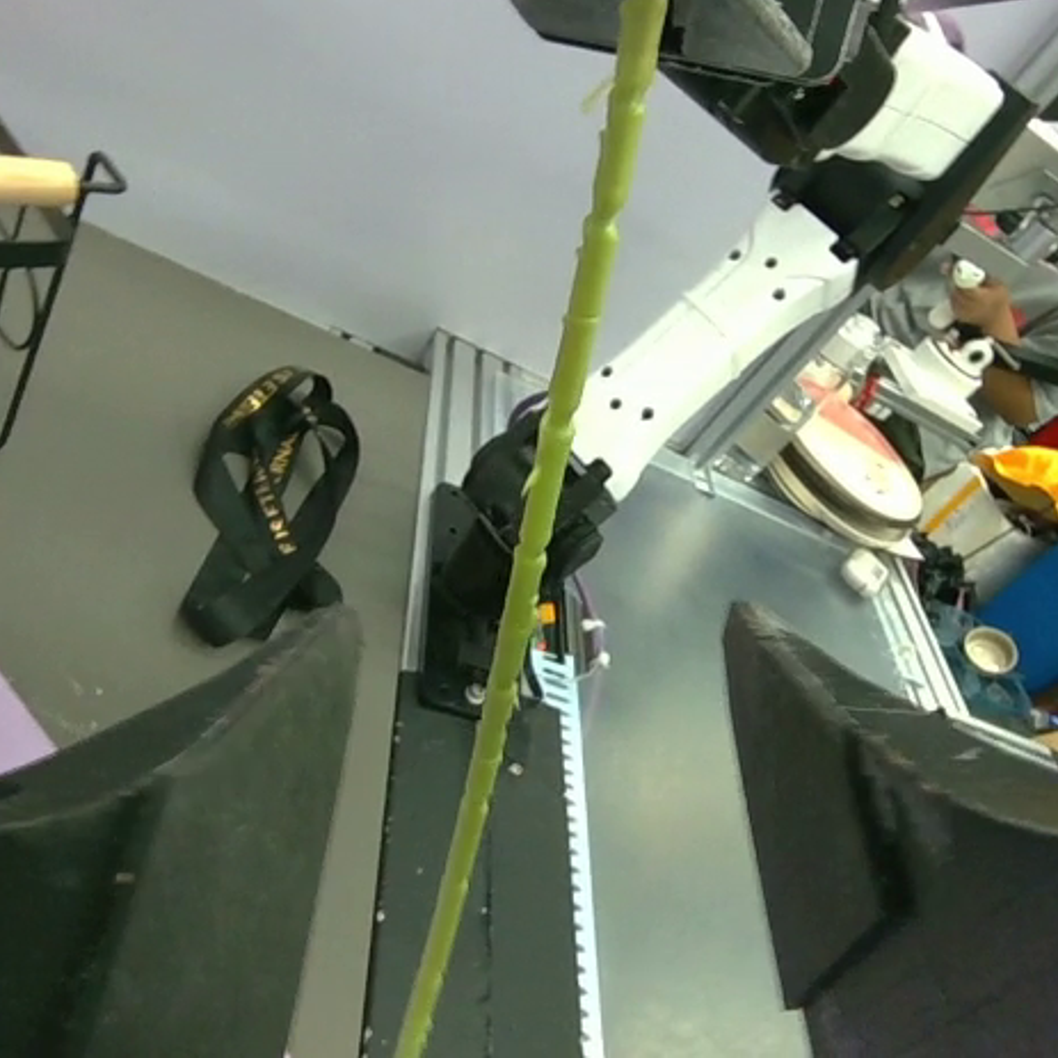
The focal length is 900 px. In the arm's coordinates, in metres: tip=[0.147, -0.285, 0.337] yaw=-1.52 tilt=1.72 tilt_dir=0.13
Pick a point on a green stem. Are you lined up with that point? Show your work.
Green stem: at (643, 12)
Where the gripper would land if lowered straight down: below the image
Offset right in the image ≈ -0.031 m
Offset up in the image ≈ 0.014 m
Image right, in the arm's axes = (cos(yaw), sin(yaw)) = (cos(-1.52), sin(-1.52)) = (0.051, -0.999)
Image up, in the arm's axes = (-sin(yaw), cos(yaw)) = (0.999, 0.051)
Move = offset right · image right + offset up · image up = -0.031 · (0.051, -0.999) + 0.014 · (0.999, 0.051) = (0.012, 0.032) m
Goal = tip + move = (0.147, -0.285) + (0.012, 0.032) = (0.159, -0.253) m
Length of the move = √(0.012² + 0.032²) = 0.034 m
Lined up (within 0.02 m)? 0.034 ≥ 0.02, so no
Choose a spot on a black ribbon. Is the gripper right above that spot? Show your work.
Black ribbon: at (261, 572)
Where the gripper would land if lowered straight down: below the image
Offset right in the image ≈ -0.026 m
Offset up in the image ≈ 0.283 m
Image right, in the arm's axes = (cos(yaw), sin(yaw)) = (cos(-1.52), sin(-1.52)) = (0.051, -0.999)
Image up, in the arm's axes = (-sin(yaw), cos(yaw)) = (0.999, 0.051)
Move = offset right · image right + offset up · image up = -0.026 · (0.051, -0.999) + 0.283 · (0.999, 0.051) = (0.281, 0.040) m
Goal = tip + move = (0.147, -0.285) + (0.281, 0.040) = (0.428, -0.245) m
Length of the move = √(0.281² + 0.040²) = 0.284 m
Lined up (within 0.02 m)? 0.284 ≥ 0.02, so no
